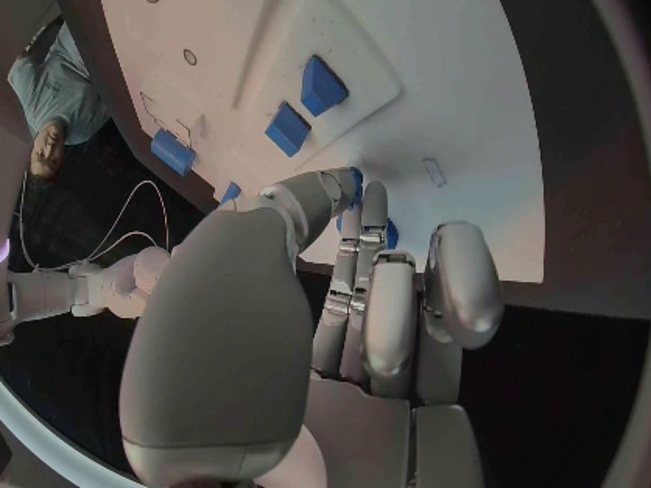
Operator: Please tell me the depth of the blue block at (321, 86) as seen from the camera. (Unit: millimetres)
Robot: 82 millimetres or so.
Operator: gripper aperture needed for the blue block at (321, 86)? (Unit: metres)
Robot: It's about 0.018 metres across.
